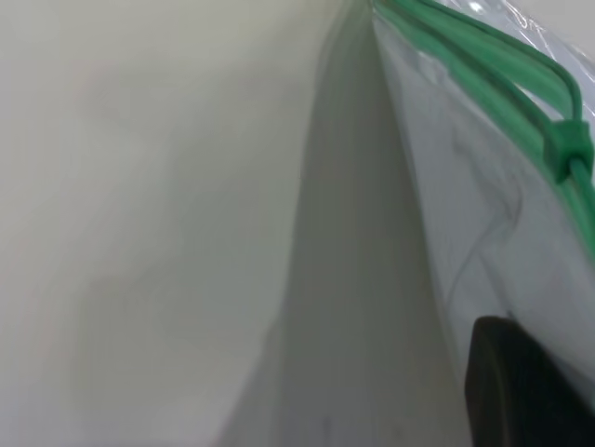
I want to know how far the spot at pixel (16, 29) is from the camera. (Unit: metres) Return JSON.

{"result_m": 0.238}

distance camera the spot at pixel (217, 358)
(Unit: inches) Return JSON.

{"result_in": 8.3}

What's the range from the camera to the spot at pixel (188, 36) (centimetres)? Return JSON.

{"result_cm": 26.3}

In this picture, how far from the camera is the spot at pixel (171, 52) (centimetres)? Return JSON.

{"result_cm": 25.6}

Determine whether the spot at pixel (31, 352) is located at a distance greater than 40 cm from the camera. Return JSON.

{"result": false}

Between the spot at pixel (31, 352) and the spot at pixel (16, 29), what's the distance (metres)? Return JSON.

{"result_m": 0.135}

